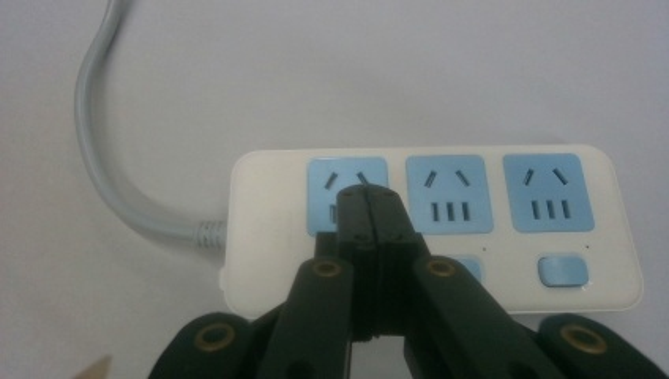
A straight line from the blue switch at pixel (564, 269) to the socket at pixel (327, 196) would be 10 centimeters long.
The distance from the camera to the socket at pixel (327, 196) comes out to 14 centimeters.
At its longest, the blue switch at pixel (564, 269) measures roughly 2 centimeters.
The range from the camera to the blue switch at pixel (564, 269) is 13 centimeters.
